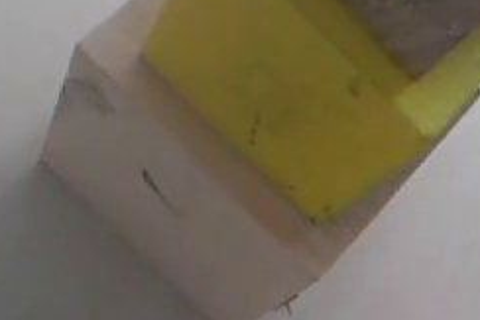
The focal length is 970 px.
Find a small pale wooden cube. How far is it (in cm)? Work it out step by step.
Pixel: (136, 152)
Edge pixels: (78, 45), (334, 260)
Size in pixels = √((334 - 78)² + (260 - 45)²) = 334 px
Physical size ≈ 8.0 cm
Depth = focal length · physical size / size in pixels = 970 · 8.0 / 334 = 23.2 cm
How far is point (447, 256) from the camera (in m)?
0.35
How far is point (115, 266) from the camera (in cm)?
29.8
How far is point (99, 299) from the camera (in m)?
0.29
